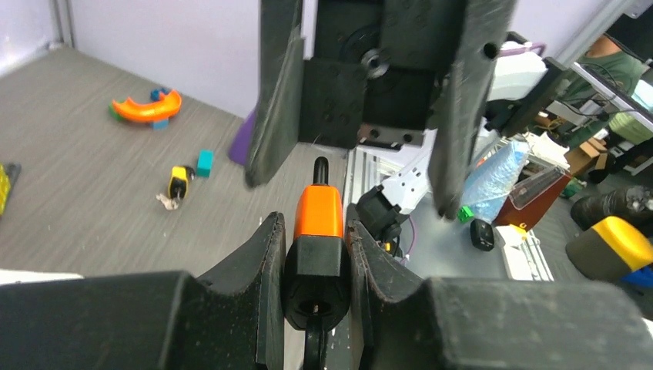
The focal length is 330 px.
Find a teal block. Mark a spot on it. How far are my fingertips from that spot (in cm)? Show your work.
Where the fingertips would meet: at (319, 227), depth ≈ 14.9 cm
Teal block: at (203, 163), depth ≈ 64.0 cm
Ahead = object depth - fingertip depth = 64.0 - 14.9 = 49.1 cm
Right of the fingertips ≈ -23.4 cm
Down from the fingertips ≈ -6.2 cm
Total distance = √(ahead² + right² + down²) = √(49.1² + (-23.4)² + (-6.2)²) = 54.7 cm
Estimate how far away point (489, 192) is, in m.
0.843
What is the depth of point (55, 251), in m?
0.460
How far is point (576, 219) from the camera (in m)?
2.880
